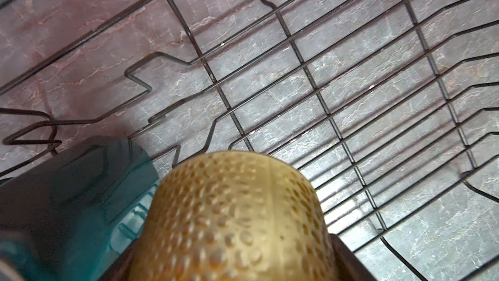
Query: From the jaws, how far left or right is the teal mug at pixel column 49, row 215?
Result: 8.4 cm to the left
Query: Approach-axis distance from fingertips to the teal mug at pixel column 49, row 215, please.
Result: 1.2 cm
